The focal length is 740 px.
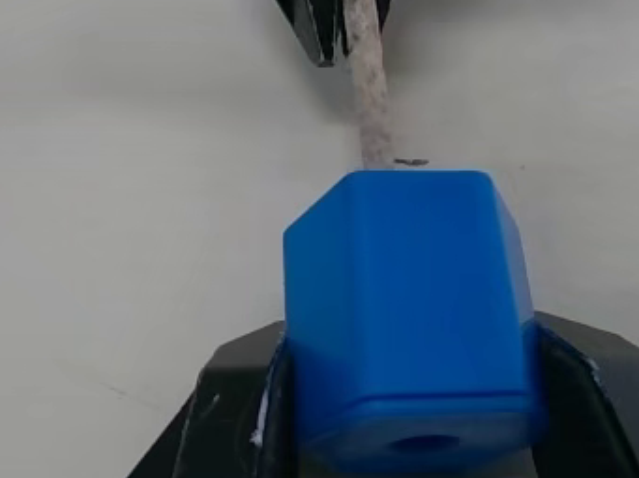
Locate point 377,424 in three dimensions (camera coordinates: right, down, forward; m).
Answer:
(0.006, 0.019, 0.073)

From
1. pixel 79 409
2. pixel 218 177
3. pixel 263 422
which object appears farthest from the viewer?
pixel 218 177

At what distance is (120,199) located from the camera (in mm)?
119

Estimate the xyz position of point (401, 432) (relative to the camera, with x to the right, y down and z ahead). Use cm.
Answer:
(0.9, 2.0, 7.7)

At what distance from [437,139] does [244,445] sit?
0.236ft

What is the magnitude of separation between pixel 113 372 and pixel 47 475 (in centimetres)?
1.6

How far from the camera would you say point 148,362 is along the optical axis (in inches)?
4.08

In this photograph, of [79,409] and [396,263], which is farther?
[79,409]

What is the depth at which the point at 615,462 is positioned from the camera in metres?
0.064

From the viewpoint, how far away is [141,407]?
100 millimetres

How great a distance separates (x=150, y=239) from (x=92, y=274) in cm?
1.0

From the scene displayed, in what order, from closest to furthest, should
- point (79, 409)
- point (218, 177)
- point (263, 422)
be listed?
point (263, 422), point (79, 409), point (218, 177)

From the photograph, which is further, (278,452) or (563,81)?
(563,81)

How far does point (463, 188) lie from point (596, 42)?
0.233ft

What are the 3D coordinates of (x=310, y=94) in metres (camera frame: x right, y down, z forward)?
(-0.002, -0.025, 0.131)

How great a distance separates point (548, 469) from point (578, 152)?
6.2 centimetres

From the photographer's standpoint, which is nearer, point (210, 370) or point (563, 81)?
point (210, 370)

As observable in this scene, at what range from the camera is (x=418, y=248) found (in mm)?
81

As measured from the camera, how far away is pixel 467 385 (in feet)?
0.239

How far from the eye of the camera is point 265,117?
129 millimetres

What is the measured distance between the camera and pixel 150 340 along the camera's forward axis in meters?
0.105

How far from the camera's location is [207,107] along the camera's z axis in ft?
0.426
